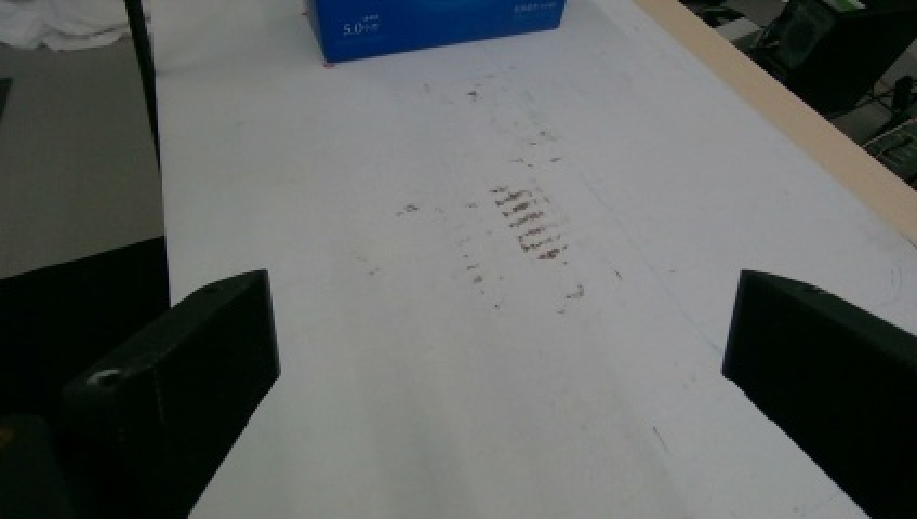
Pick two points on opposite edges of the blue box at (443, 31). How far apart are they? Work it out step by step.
Actual size ≈ 21.7 cm
Edges: (314, 31), (533, 31)
Size in pixels = 533 - 314 = 219 px
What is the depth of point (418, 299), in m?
0.30
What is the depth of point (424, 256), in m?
0.32
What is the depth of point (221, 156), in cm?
35.8
